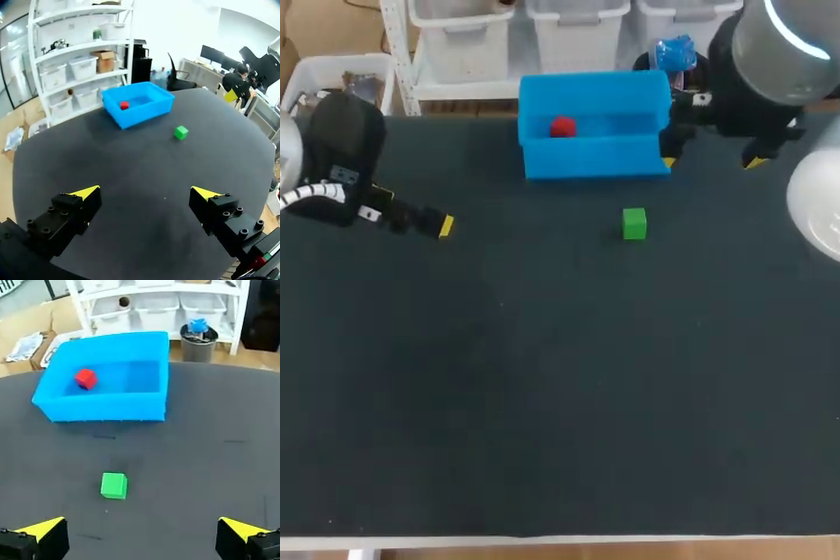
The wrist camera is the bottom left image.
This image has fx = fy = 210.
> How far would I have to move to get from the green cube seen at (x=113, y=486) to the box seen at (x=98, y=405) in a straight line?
126 mm
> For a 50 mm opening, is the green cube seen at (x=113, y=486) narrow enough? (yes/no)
yes
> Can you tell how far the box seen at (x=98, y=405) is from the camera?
309 mm
